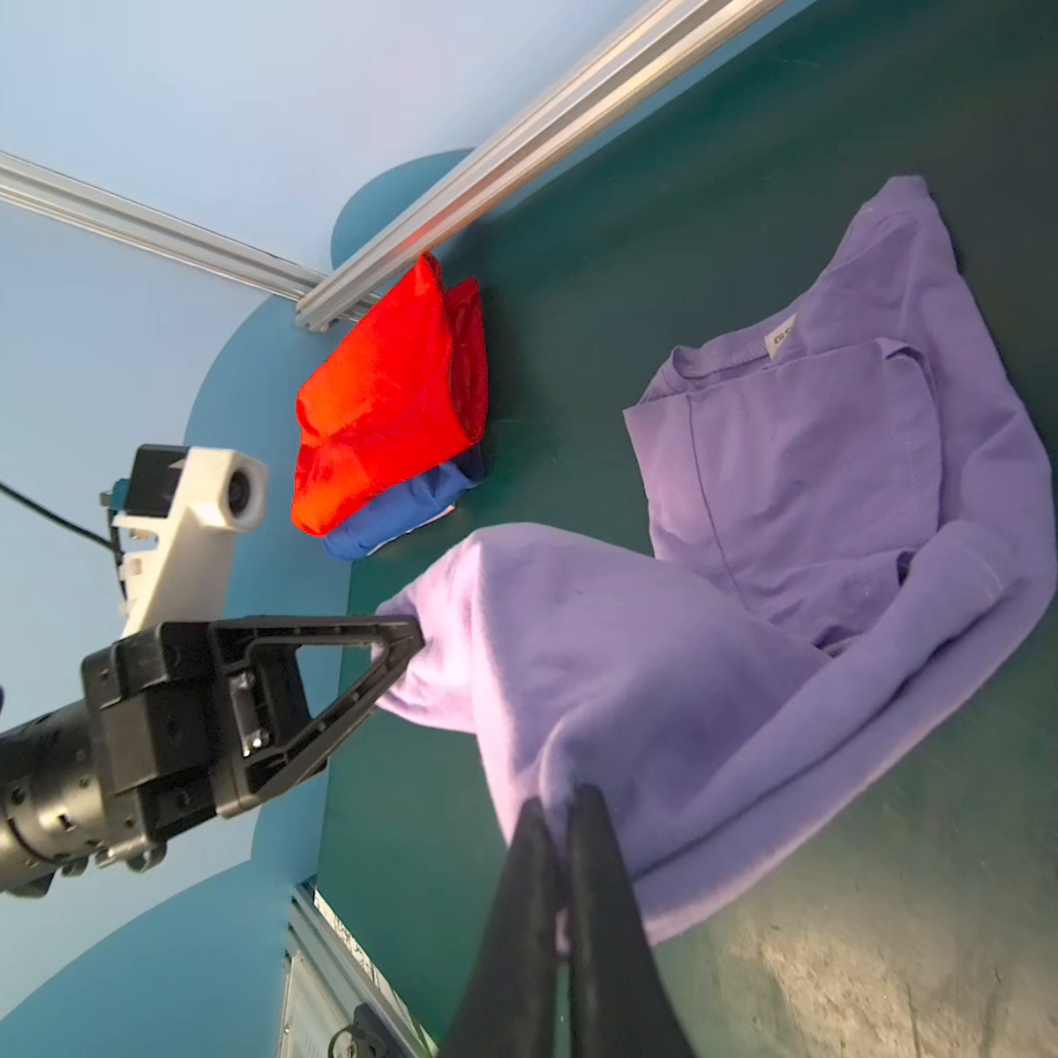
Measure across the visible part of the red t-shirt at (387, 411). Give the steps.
True size ~ 26.7 cm
Edges: (291, 509), (481, 318)
Apparent size = sqrt((481 - 291)**2 + (509 - 318)**2) = 269 px
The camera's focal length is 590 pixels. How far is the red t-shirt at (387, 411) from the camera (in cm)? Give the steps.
Distance from the camera = focal length * true size / apparent size = 590 * 26.7 / 269 = 58.6 cm
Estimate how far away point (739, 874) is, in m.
0.116
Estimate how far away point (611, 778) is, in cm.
10.7
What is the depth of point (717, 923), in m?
0.324
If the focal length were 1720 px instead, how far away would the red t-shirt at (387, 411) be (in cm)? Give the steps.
Distance from the camera = focal length * true size / apparent size = 1720 * 26.7 / 269 = 170.7 cm
